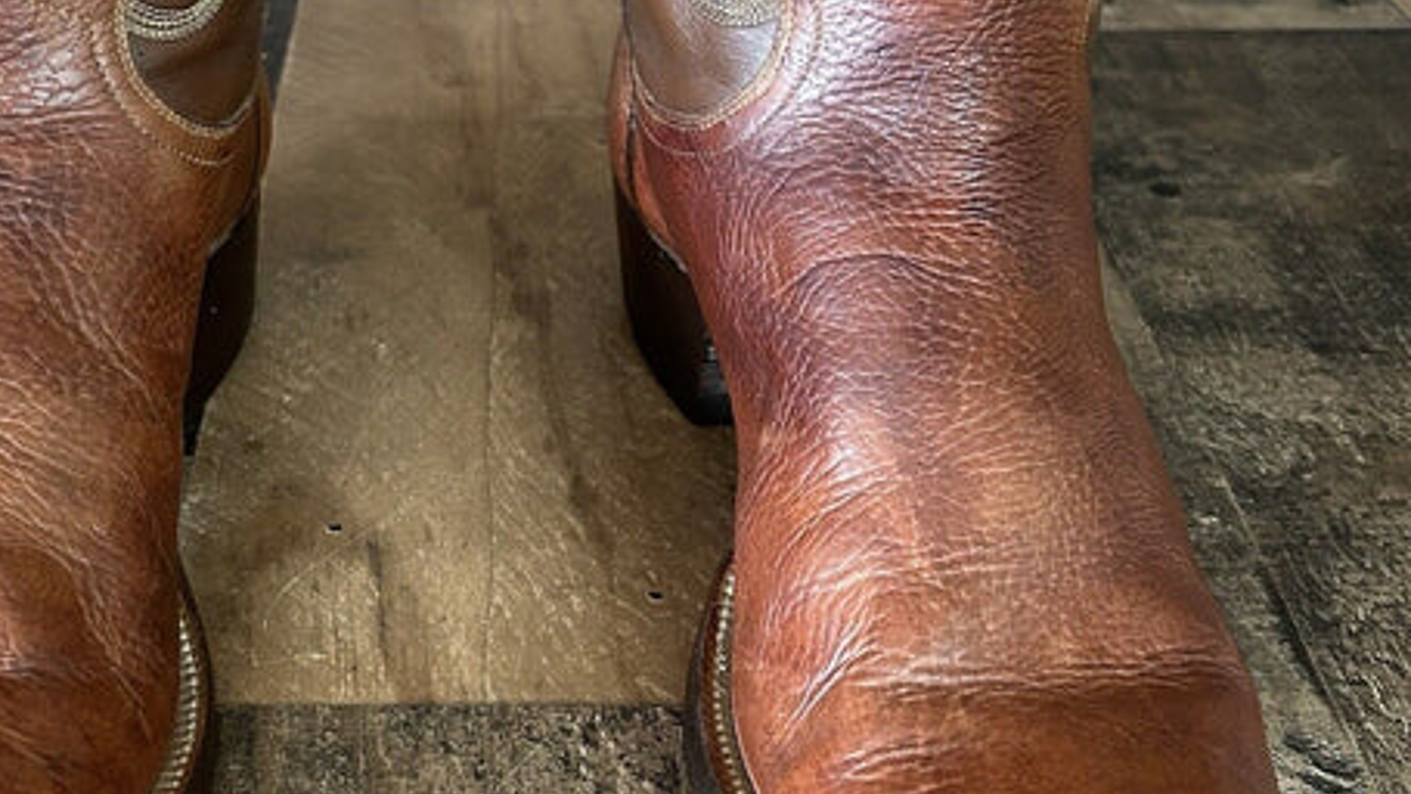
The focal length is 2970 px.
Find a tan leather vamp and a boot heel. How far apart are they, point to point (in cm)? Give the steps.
Tan leather vamp: pixel (978, 519), depth ≈ 55.9 cm
Boot heel: pixel (221, 317), depth ≈ 68.6 cm
Offset in the image plane ≈ 15.9 cm
Depth offset = 68.6 − 55.9 = 12.7 cm
Distance = √(offset in the image plane² + depth offset²) = √(15.9² + 12.7²) = 20.3 cm
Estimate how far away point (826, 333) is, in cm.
58.5
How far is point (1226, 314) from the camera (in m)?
0.733
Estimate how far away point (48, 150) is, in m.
0.594
